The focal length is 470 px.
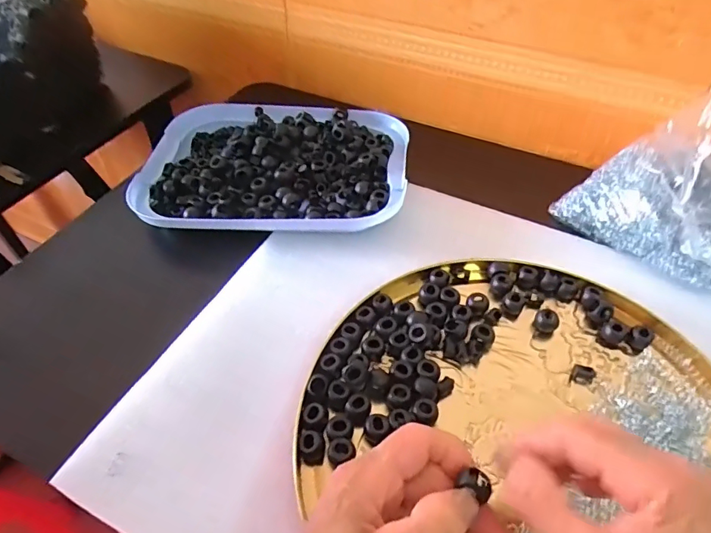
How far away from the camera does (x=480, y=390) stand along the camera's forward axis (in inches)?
13.24

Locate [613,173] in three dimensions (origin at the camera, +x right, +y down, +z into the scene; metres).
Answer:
(0.232, -0.083, 0.427)

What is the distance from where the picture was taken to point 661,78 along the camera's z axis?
0.427 meters

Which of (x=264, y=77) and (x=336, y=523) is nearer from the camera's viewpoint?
(x=336, y=523)

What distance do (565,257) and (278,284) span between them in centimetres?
25.7

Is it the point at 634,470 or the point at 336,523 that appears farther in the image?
the point at 336,523

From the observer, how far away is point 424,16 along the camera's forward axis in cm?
47.5

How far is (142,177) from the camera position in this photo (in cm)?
44.1

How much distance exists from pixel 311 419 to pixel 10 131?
43.1cm

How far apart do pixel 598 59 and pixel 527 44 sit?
0.066 m

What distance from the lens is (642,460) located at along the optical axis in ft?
0.623

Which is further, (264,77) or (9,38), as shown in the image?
(264,77)

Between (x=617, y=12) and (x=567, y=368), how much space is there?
303mm

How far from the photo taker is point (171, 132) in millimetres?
476

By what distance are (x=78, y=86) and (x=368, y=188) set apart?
14.34 inches

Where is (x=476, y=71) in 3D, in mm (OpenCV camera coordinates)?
(128, -205, 500)

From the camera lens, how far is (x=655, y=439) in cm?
30.3

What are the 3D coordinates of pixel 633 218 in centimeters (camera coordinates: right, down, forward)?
(23.6, -4.1, 40.3)

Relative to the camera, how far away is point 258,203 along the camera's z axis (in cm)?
42.6

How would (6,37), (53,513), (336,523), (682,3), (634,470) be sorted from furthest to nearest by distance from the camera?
(53,513)
(6,37)
(682,3)
(336,523)
(634,470)

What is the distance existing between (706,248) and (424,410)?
0.259 metres

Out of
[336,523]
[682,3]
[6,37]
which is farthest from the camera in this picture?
[6,37]

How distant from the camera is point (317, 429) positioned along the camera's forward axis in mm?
306
